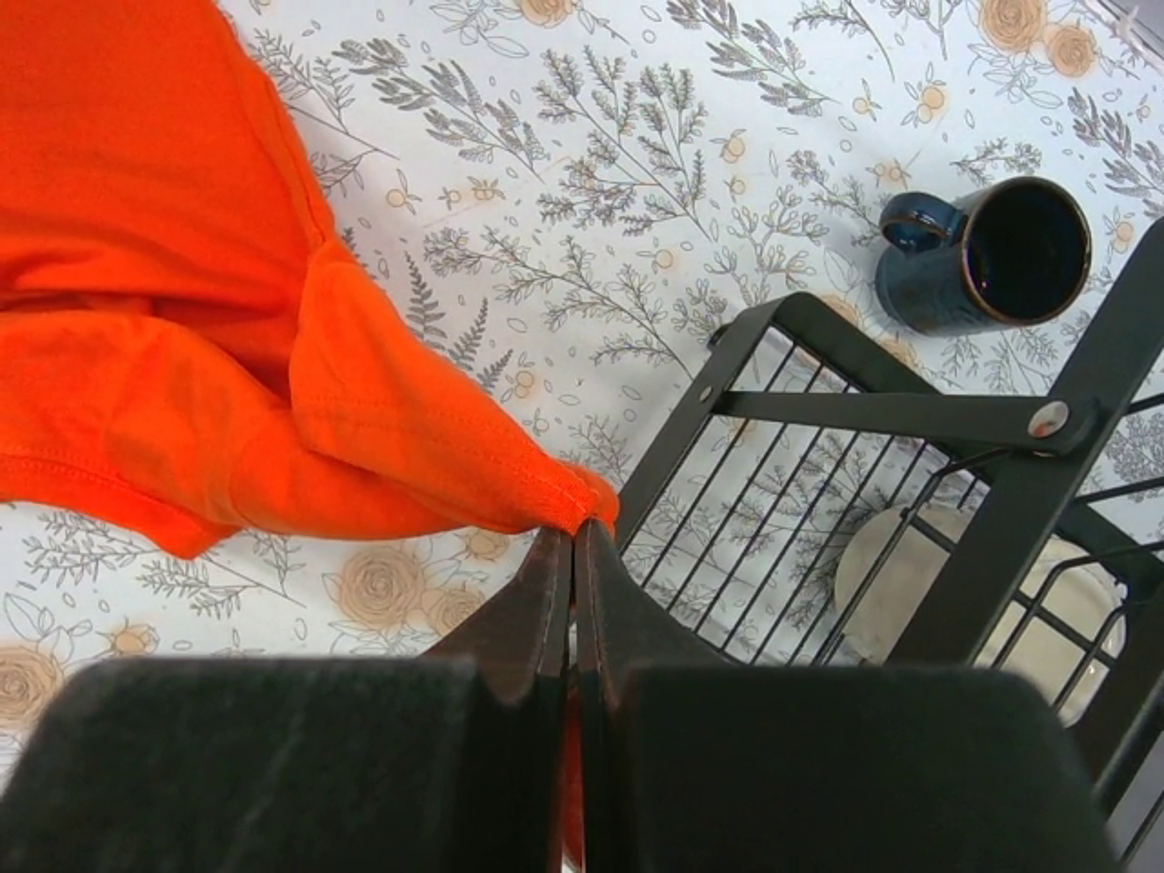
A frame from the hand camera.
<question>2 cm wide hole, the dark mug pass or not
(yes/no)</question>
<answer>no</answer>
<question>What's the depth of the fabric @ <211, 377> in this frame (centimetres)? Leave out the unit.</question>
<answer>27.5</answer>
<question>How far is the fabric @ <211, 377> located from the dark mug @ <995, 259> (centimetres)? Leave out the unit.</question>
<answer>36.4</answer>
